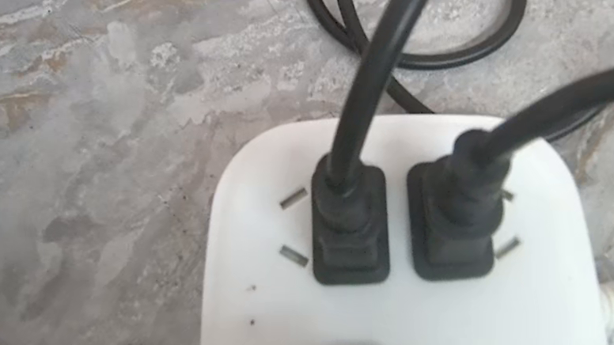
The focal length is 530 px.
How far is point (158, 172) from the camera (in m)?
0.16
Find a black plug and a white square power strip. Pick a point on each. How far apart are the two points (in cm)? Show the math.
Black plug: pixel (443, 230), depth ≈ 11.6 cm
White square power strip: pixel (495, 342), depth ≈ 12.3 cm
Difference across the image ≈ 2.9 cm
Depth difference = 12.3 - 11.6 = 0.7 cm
Straight-line distance = sqrt(difference across the image^2 + depth difference^2) = sqrt(2.9^2 + 0.7^2) = 3.0 cm
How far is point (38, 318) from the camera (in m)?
0.15
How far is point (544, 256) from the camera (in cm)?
13.0
